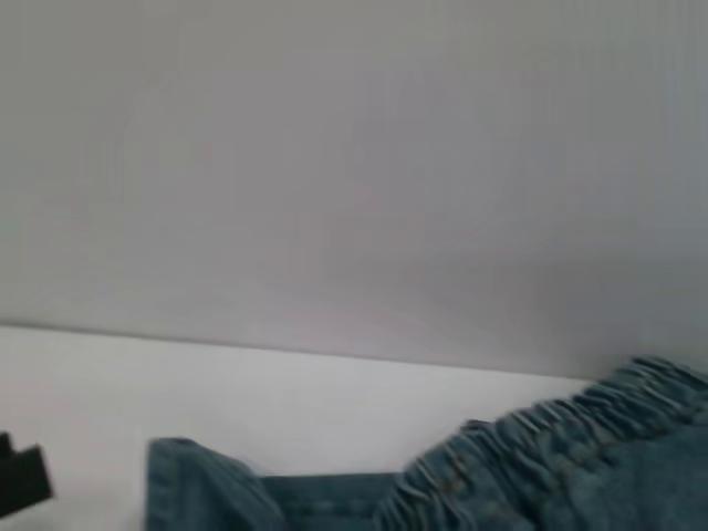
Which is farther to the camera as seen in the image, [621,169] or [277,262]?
[277,262]

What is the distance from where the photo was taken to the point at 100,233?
42.2 cm

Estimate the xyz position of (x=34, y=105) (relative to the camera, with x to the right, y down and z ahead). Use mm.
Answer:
(-175, -86, 363)

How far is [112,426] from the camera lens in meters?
0.431

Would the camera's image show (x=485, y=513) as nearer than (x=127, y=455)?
Yes

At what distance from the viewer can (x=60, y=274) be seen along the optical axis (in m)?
0.478

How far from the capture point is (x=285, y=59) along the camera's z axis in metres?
0.277

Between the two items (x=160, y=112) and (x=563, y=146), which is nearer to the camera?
(x=563, y=146)

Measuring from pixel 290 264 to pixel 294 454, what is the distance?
103mm

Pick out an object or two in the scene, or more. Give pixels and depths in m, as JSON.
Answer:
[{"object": "ruched waist", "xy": [554, 441], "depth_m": 0.257}]

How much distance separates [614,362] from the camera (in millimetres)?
325

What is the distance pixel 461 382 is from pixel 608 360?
8.0 centimetres

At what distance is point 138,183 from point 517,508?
0.846 feet

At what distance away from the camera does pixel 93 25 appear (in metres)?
0.310

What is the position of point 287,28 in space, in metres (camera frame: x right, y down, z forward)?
(-0.029, -0.094, 0.267)

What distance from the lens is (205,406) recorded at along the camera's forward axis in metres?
0.418

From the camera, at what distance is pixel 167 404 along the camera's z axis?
43.1 cm

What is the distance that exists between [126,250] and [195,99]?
14.7cm
